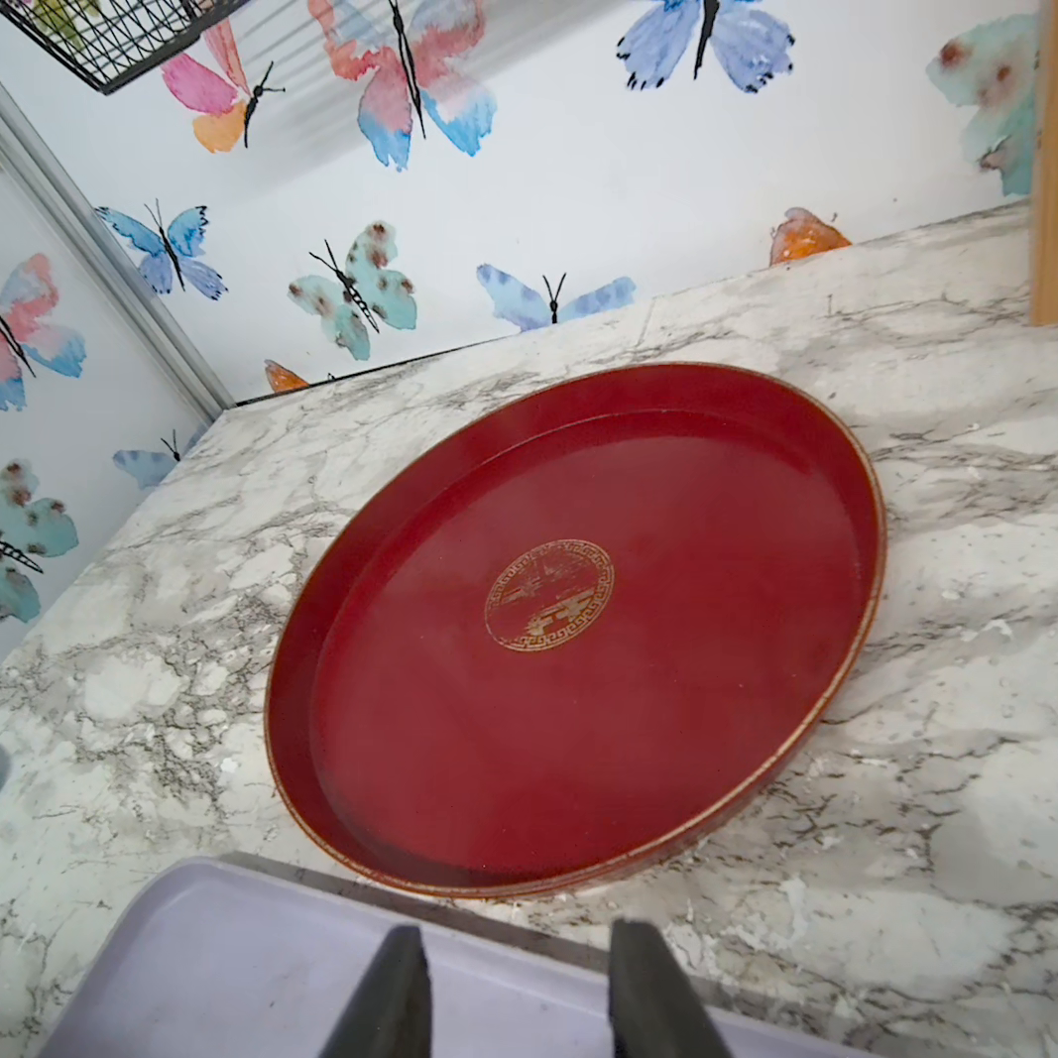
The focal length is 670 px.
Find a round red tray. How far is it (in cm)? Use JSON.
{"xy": [575, 630], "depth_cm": 31.3}
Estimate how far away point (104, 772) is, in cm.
40.4
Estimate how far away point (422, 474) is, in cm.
43.1
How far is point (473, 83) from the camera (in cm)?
48.6
